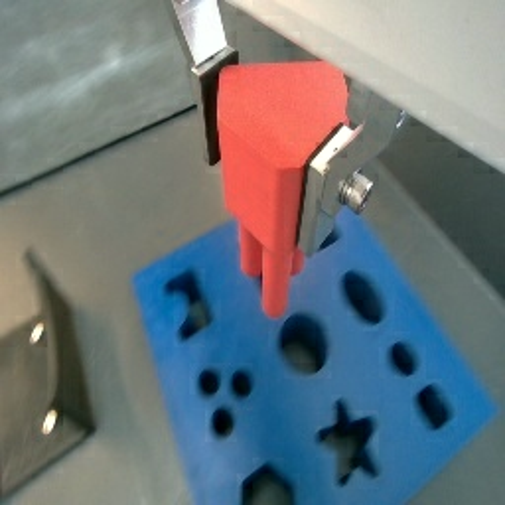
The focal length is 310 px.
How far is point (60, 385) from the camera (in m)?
0.239
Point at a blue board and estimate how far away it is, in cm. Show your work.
Location: (356, 395)
Endpoints: (166, 406), (438, 326)
Apparent span = √((438 − 166)² + (406 − 326)²) = 284 px
Physical span ≈ 23.6 cm
Distance = focal length × physical span ÷ apparent span = 310 × 23.6 ÷ 284 = 25.8 cm
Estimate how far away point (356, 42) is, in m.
0.070
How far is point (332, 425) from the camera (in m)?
0.232
